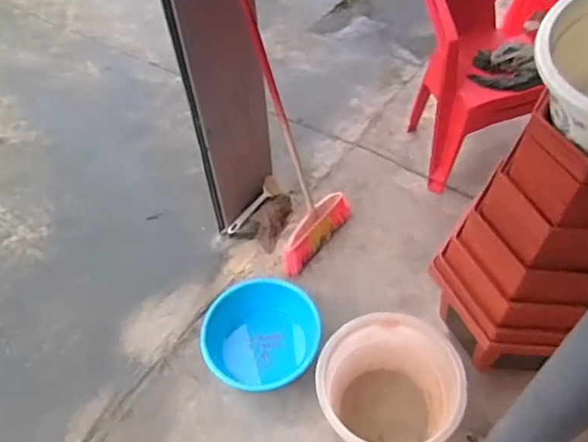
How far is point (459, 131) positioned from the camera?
174.1 centimetres

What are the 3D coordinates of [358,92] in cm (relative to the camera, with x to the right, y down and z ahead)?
(27.5, -54.7, 231.6)

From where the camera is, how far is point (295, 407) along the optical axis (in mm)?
1485

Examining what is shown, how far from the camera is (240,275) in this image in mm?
1753

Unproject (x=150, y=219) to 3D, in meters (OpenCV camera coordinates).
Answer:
(-0.487, -0.005, 1.872)

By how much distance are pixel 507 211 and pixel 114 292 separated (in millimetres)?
1257

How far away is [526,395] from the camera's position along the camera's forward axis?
0.94 meters

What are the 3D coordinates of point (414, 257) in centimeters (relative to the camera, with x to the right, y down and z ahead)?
(37.6, 11.5, 167.5)

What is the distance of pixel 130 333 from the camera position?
1.60 metres

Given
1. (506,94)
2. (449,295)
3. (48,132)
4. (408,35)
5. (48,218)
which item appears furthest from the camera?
(408,35)

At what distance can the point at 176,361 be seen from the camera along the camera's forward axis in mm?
1544

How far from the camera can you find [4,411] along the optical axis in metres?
1.52

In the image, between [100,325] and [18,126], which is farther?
[18,126]

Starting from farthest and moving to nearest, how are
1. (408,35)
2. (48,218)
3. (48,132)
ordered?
1. (408,35)
2. (48,132)
3. (48,218)

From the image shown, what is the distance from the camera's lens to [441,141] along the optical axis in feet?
5.80

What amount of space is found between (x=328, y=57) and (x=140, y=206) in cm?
122.1

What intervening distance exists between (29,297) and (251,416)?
794mm

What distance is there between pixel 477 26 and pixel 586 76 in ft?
2.85

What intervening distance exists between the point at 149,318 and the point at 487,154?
1304 mm

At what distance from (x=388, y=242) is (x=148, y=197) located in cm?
82.9

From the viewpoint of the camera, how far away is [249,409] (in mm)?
1461

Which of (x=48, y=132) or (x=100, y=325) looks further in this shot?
(x=48, y=132)

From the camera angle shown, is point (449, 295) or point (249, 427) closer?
point (449, 295)
